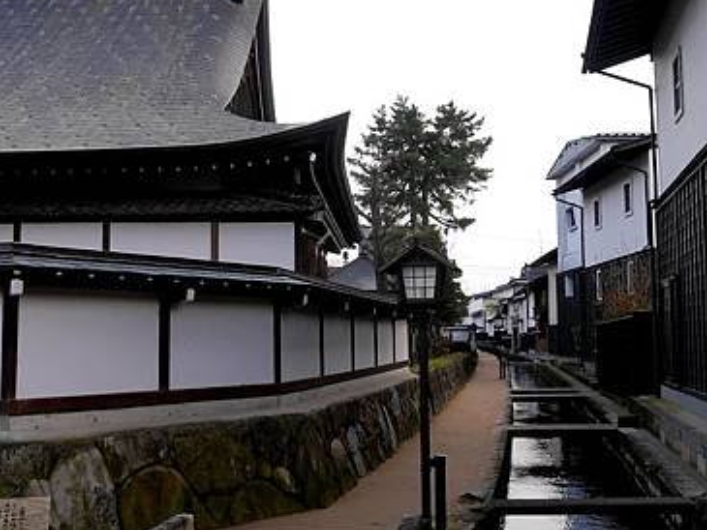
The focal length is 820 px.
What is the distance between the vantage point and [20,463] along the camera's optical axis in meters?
8.54

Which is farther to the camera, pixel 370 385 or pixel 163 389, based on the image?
pixel 370 385

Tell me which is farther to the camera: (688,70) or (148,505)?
(688,70)

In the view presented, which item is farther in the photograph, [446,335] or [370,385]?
[446,335]

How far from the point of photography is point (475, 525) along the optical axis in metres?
8.87

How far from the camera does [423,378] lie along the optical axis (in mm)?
8825

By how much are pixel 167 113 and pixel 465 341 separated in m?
37.7

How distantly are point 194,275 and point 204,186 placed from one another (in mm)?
3240

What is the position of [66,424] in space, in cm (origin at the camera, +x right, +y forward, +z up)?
(-325, 954, -181)

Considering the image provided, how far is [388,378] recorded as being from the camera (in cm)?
2063

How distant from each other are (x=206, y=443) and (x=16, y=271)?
2.98 metres

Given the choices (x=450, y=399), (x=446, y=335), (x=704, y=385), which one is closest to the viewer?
(x=704, y=385)

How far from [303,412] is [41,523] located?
5.68m

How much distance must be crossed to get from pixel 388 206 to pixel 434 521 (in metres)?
40.2

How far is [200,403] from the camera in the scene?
11089 mm

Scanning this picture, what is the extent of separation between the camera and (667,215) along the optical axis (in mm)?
16852

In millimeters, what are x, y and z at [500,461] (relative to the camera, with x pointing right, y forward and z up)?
(2382, 13229, -3172)

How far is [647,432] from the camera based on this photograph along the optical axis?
1517 centimetres

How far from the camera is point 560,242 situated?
39354mm

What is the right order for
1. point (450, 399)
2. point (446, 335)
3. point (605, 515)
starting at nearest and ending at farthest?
point (605, 515)
point (450, 399)
point (446, 335)

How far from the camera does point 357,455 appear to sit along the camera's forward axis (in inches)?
503

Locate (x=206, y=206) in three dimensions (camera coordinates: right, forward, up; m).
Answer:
(-2.36, 13.29, 0.95)

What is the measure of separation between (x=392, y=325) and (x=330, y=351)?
8425mm
